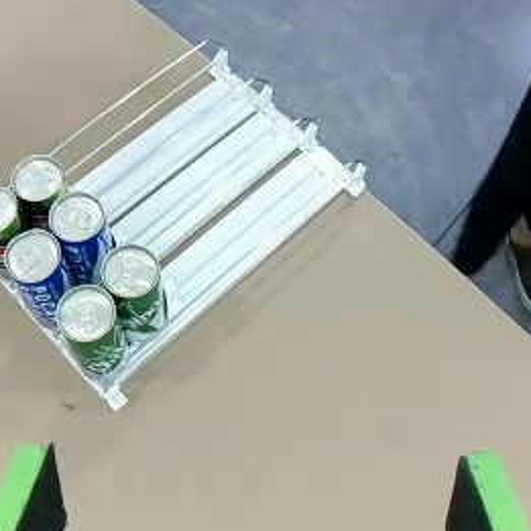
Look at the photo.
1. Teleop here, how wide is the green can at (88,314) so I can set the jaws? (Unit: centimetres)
4.7 cm
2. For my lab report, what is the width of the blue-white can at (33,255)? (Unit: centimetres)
4.7 cm
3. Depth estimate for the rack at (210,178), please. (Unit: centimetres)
83.0 cm
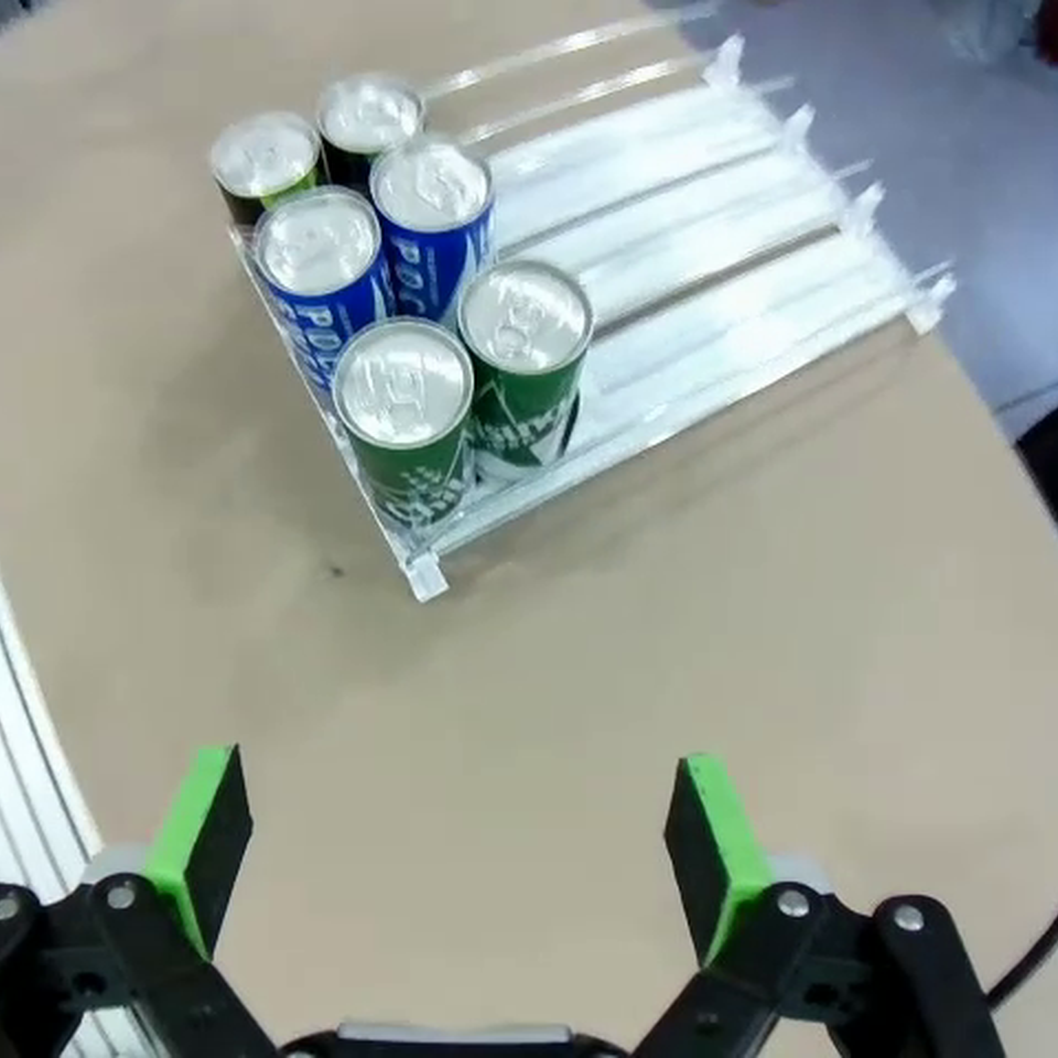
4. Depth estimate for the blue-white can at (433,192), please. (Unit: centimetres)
30.7 cm
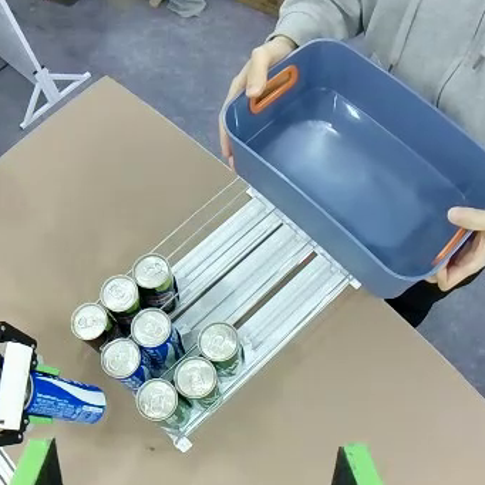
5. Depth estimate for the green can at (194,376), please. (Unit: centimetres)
61.4 cm
